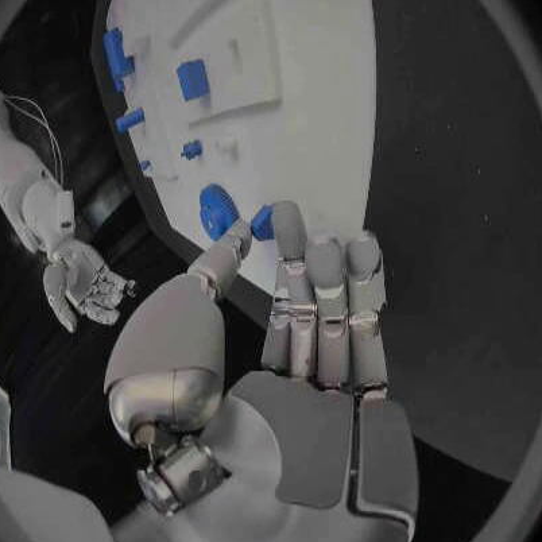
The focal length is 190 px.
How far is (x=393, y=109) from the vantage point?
6.8cm

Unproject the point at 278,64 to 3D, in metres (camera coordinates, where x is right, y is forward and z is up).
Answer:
(0.007, 0.081, 0.097)

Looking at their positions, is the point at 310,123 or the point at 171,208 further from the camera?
the point at 171,208

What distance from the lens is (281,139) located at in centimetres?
11.2

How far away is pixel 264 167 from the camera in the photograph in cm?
13.3

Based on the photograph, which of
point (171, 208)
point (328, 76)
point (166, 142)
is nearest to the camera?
point (328, 76)

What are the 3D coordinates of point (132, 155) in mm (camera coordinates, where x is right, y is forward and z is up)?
(-359, 356, 245)

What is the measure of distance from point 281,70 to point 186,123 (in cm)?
12.2

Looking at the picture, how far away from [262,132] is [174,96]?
0.119 metres

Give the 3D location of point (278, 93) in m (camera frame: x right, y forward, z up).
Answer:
(0.006, 0.090, 0.085)

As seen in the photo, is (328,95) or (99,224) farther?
(99,224)

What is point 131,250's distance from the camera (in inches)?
41.76

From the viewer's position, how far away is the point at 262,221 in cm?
13.4

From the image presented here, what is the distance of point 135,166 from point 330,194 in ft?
1.721

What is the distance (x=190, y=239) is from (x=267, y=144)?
0.272 metres

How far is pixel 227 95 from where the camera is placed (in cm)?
10.6

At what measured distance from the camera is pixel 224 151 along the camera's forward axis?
132mm

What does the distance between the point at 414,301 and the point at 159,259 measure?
116.6 centimetres

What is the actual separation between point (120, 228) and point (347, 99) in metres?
1.356

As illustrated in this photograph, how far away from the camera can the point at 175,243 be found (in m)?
0.462

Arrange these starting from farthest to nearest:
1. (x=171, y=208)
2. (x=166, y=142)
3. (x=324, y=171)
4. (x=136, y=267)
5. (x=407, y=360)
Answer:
(x=136, y=267) → (x=171, y=208) → (x=166, y=142) → (x=407, y=360) → (x=324, y=171)

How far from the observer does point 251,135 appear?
0.401ft
